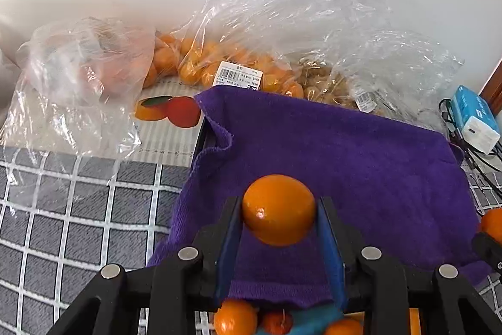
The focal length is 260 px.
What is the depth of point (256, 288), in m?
0.15
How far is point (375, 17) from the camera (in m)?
0.36
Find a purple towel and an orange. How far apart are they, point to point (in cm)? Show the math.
Purple towel: at (395, 180), depth ≈ 29.7 cm
Orange: at (279, 207), depth ≈ 10.5 cm
Offset in the image plane ≈ 14.5 cm
Depth offset = 29.7 - 10.5 = 19.2 cm
Distance = √(offset in the image plane² + depth offset²) = √(14.5² + 19.2²) = 24.1 cm
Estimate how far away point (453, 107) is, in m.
0.51
